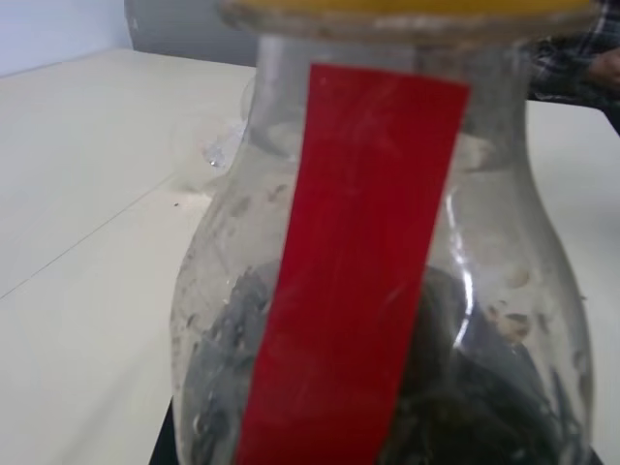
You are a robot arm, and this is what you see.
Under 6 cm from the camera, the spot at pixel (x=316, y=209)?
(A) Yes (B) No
(B)
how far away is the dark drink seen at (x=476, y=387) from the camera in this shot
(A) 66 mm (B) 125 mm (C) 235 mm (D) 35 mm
(A)
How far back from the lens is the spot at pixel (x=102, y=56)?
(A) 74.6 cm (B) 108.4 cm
(A)
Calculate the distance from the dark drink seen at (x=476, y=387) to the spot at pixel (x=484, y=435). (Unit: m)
0.008 m
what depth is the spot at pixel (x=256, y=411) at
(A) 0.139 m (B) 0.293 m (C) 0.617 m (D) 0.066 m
(D)
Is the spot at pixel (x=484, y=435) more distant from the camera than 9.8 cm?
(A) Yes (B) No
(B)
